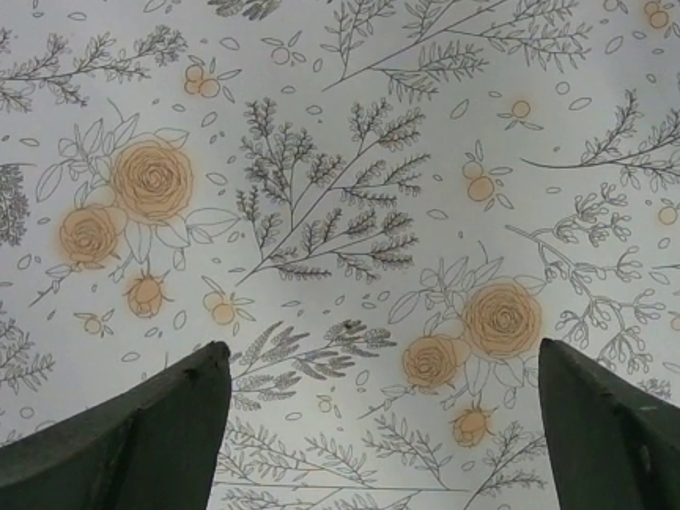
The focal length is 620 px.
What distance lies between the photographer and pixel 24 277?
0.309 meters

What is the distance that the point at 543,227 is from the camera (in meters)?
0.295

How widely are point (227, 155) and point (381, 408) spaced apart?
0.474 ft

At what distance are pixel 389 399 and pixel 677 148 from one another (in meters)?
0.187

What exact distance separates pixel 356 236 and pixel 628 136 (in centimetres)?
14.1

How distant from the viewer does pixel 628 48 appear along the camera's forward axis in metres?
0.287

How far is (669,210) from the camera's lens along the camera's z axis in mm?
291

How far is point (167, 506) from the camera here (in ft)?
0.353

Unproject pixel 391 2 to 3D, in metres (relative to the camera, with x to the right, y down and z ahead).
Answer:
(0.024, -0.118, 0.291)

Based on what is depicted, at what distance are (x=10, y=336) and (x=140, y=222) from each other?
8.6 centimetres

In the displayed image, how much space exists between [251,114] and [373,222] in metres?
0.077

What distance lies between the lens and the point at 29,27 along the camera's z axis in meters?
0.300

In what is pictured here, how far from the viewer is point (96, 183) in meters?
0.304

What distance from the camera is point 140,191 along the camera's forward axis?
303mm

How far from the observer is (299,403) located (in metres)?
0.307

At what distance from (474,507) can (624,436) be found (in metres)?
0.239

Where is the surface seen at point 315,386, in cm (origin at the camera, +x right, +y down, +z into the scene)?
(-1.2, 6.5, 30.6)

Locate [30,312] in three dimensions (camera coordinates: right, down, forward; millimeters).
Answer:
(-150, 28, 310)
